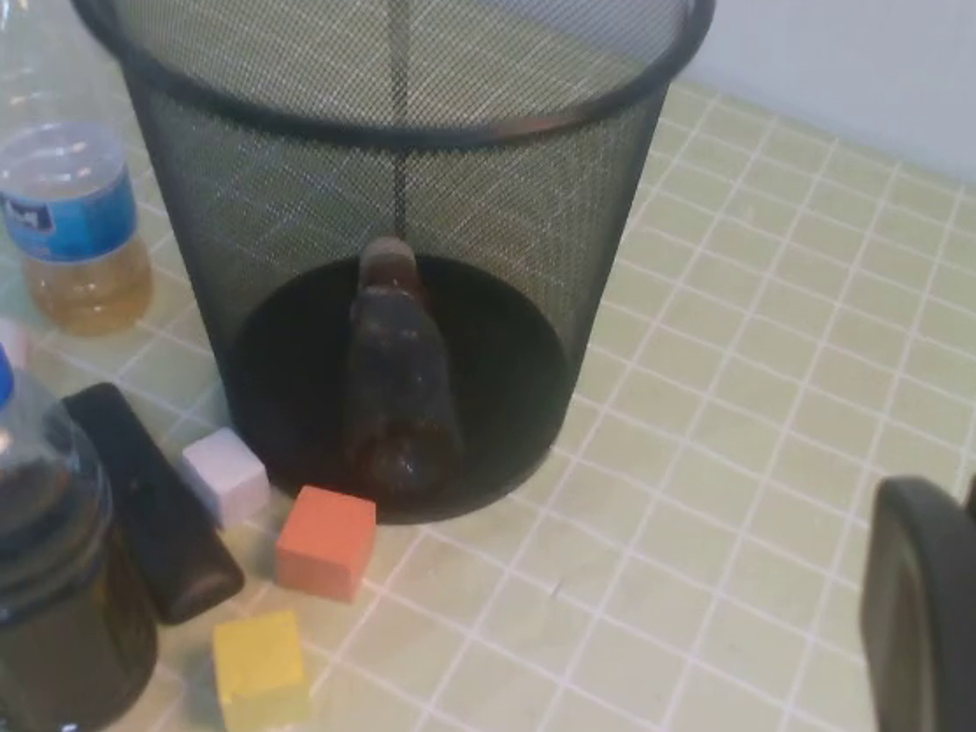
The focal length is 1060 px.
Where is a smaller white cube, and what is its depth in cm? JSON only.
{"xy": [223, 473], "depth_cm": 47.3}
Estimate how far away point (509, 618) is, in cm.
48.2
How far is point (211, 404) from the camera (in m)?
0.52
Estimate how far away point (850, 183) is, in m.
0.76
